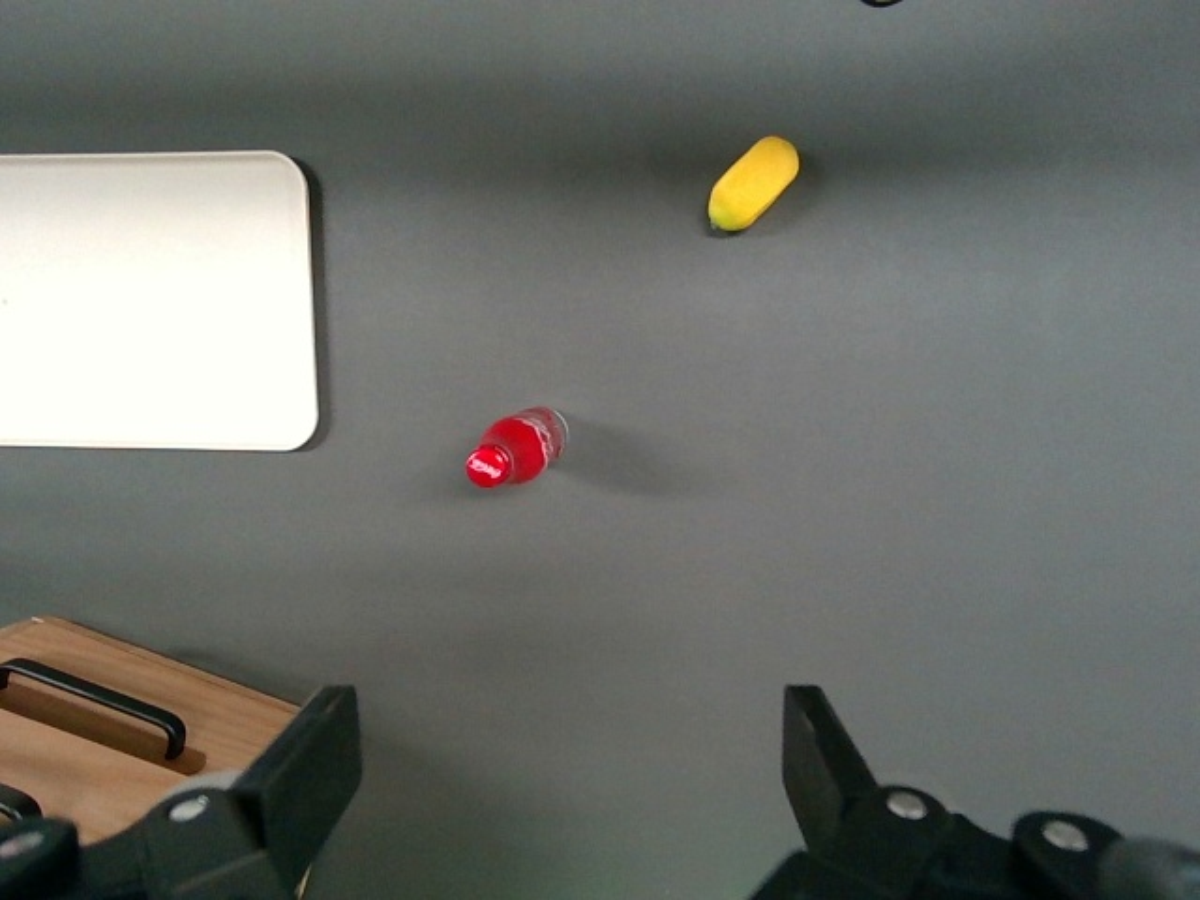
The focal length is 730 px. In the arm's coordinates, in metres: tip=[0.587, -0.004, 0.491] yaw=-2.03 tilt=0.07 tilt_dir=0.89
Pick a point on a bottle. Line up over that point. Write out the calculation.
Bottle: pixel (514, 450)
Spot straight below the gripper: (642, 447)
Gap right in the picture ≈ -0.083 m
Gap up in the picture ≈ 0.015 m
Picture right, in the arm's axes = (cos(yaw), sin(yaw)) = (cos(-2.03), sin(-2.03)) = (-0.443, -0.896)
Picture up, in the arm's axes = (-sin(yaw), cos(yaw)) = (0.896, -0.443)
Move = gap right · picture right + gap up · picture up = -0.083 · (-0.443, -0.896) + 0.015 · (0.896, -0.443) = (0.050, 0.068) m
Goal = tip + move = (0.587, -0.004) + (0.050, 0.068) = (0.637, 0.064) m
Length of the move = √(0.050² + 0.068²) = 0.084 m
Lined up to begin with (within 0.02 m)? 0.084 ≥ 0.02, so no
